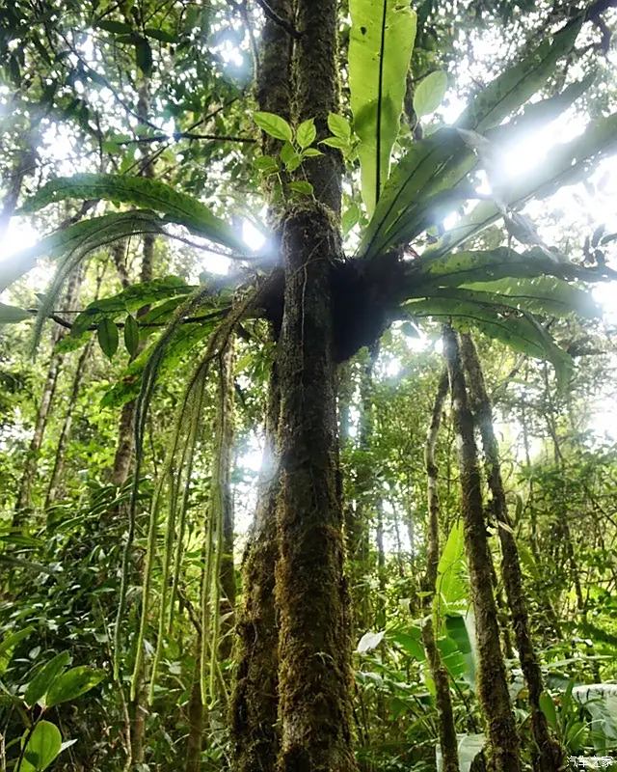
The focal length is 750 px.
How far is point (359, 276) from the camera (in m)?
1.741
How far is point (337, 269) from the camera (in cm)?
171.8
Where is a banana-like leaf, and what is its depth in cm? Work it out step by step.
Location: (457, 159)
Edge pixels: (359, 250), (578, 28)
Apparent size = √((578 - 359)² + (250 - 28)²) = 312 px
Actual size ≈ 72.0 cm
Distance = focal length · actual size / apparent size = 750 · 72.0 / 312 = 173.1 cm
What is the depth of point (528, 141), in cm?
176.9
